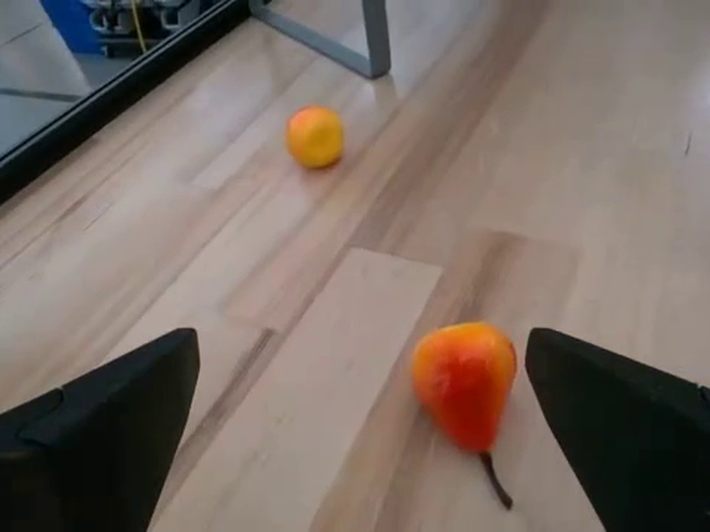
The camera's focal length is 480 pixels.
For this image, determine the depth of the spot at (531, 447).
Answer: ~13.6 cm
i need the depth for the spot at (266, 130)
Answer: ~29.1 cm
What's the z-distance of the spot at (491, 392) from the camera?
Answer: ~12.8 cm
